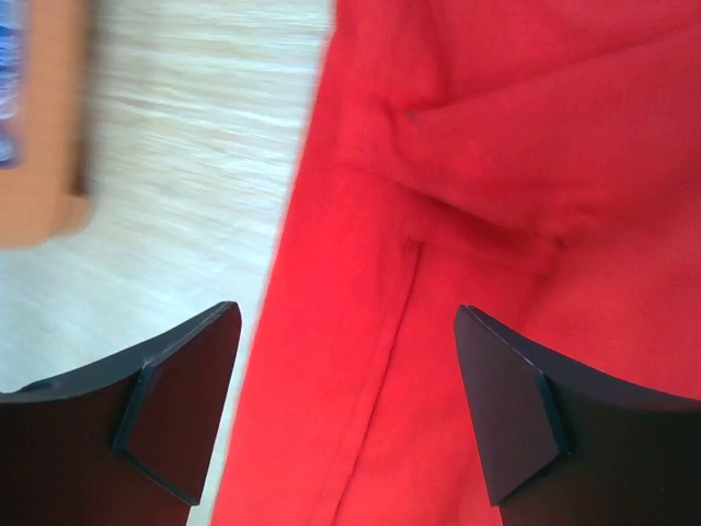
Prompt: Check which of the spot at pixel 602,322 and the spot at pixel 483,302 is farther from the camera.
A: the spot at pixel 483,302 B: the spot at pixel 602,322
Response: A

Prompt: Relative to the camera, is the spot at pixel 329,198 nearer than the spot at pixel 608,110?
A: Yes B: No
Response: B

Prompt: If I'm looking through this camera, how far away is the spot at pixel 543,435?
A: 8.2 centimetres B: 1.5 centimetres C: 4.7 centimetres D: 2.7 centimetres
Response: A

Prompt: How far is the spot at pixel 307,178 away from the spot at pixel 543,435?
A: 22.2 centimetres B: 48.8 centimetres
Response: A

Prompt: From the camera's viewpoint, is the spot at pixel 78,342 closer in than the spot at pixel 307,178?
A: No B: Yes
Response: A

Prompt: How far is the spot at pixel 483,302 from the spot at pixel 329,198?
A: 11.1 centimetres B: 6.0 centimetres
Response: A

